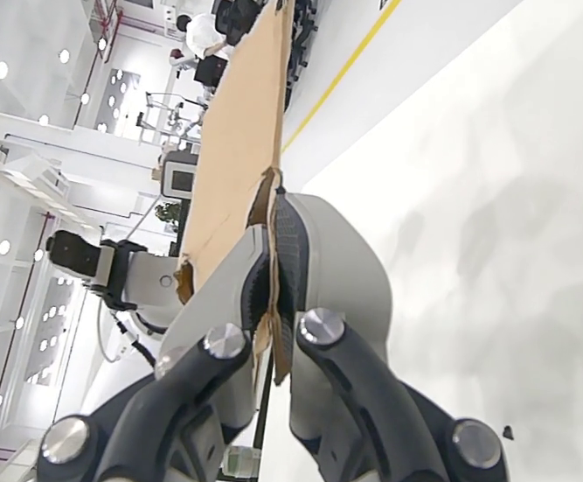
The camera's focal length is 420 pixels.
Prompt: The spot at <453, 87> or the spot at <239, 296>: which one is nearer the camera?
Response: the spot at <239, 296>

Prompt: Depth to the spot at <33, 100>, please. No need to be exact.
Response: around 575 cm

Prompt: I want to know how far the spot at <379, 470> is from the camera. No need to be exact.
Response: around 7 cm

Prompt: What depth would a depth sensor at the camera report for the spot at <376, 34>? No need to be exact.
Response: around 224 cm

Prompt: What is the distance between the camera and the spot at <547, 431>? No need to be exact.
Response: around 21 cm

